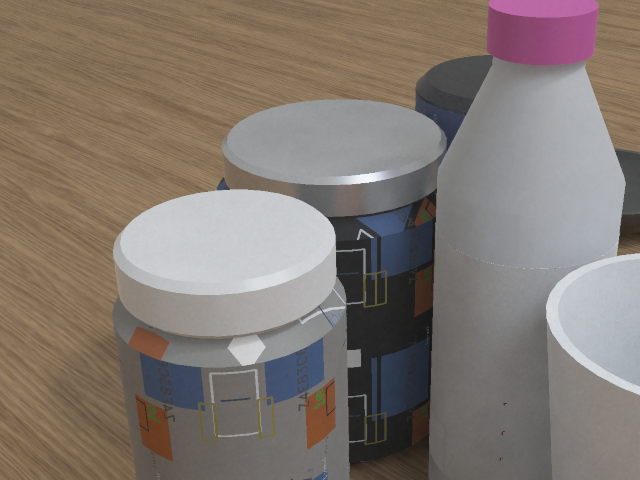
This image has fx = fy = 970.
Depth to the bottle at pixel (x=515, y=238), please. 27cm
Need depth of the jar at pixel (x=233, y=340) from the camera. 22cm
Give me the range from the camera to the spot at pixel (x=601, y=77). 75cm
